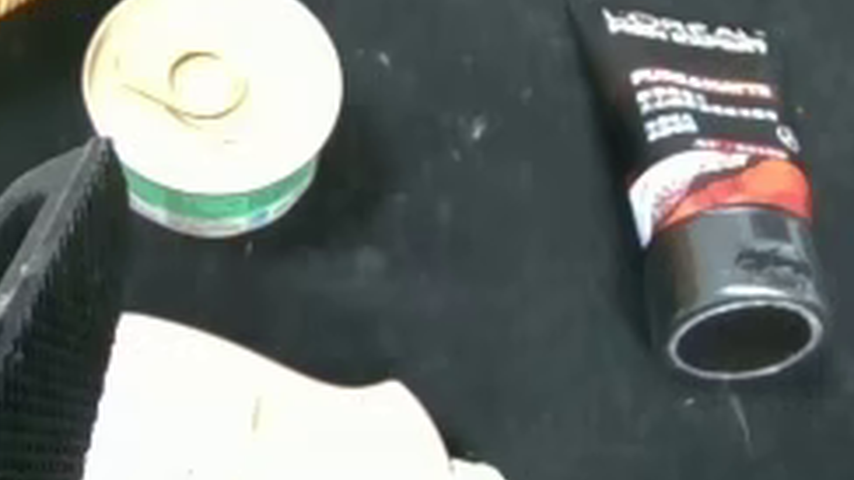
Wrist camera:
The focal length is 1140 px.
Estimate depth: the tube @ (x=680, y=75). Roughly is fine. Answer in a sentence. The tube @ (x=680, y=75) is at a depth of 34 centimeters.
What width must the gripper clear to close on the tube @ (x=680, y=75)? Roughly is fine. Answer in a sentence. To fit around the tube @ (x=680, y=75), the fingers should spread 5 centimeters.
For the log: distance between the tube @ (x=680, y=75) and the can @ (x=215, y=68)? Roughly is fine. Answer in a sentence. The actual distance between the tube @ (x=680, y=75) and the can @ (x=215, y=68) is close to 14 centimeters.
